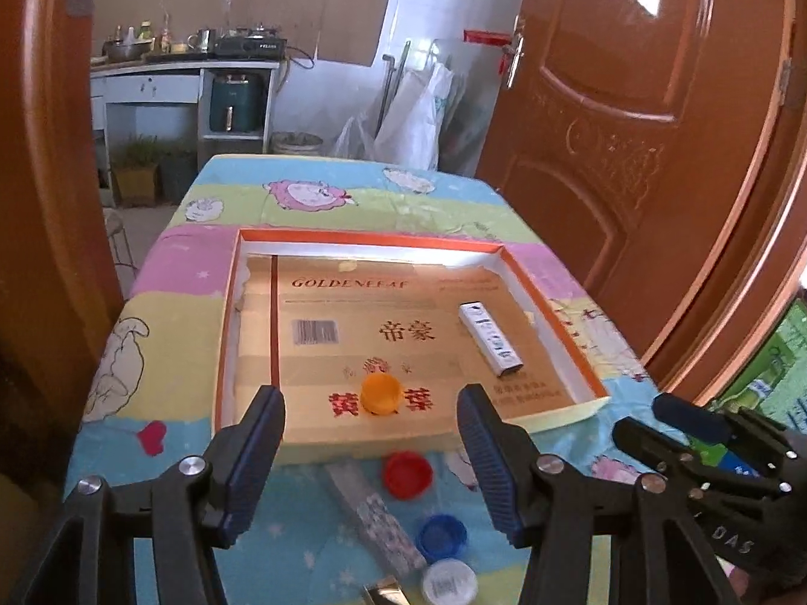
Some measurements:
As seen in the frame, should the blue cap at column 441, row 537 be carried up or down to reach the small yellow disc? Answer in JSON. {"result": "up"}
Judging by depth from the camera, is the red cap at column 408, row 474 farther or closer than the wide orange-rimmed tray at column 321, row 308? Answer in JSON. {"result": "closer"}
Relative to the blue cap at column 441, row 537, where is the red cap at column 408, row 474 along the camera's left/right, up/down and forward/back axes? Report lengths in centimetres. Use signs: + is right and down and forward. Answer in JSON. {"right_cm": -1.9, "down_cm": -3.2, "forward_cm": 2.7}
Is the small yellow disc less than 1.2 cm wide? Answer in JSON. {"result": false}
